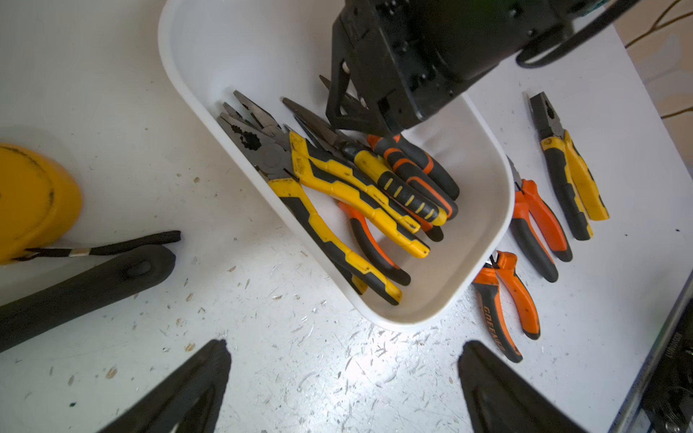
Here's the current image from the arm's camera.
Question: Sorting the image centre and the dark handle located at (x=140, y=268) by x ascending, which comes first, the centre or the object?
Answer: The object.

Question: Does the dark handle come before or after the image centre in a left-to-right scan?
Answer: Before.

